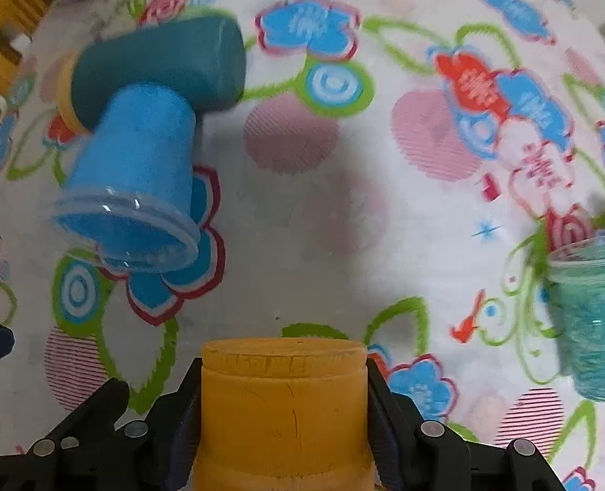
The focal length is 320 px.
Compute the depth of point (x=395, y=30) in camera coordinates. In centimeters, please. 19.5 cm.
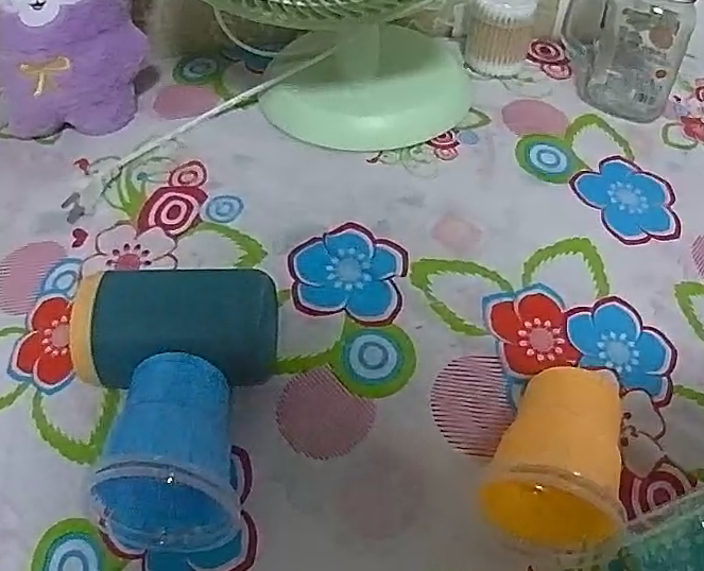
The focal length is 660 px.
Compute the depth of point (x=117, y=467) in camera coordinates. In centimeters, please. 26.0 cm.
